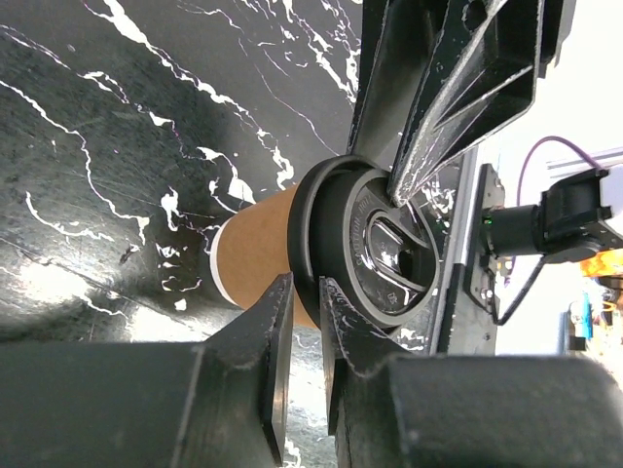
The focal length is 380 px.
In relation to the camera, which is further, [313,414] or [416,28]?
[313,414]

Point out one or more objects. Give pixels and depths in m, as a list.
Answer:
- cup wall [255, 252]: 0.179 m

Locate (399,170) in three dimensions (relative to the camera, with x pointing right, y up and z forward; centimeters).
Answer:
(3.8, 3.0, 16.8)

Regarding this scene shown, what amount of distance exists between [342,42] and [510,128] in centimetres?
42.3

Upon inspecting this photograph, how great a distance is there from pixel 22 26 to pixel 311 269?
0.558ft

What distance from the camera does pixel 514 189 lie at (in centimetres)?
61.2

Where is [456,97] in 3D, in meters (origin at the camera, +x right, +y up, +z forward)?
(0.061, 0.059, 0.160)

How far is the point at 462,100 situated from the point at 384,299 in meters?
0.092

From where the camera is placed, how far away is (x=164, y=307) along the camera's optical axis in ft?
0.664

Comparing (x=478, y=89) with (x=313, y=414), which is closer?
(x=478, y=89)

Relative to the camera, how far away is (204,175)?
227mm

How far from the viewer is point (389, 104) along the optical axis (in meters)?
0.187

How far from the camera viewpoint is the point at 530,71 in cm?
16.0

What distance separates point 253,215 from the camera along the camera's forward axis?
19.2 cm

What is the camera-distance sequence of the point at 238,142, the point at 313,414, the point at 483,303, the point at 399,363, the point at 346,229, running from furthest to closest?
1. the point at 483,303
2. the point at 313,414
3. the point at 238,142
4. the point at 346,229
5. the point at 399,363

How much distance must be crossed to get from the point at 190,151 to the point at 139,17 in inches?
3.02

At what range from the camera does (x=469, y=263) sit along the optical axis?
1.494 ft

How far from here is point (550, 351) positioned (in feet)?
2.194
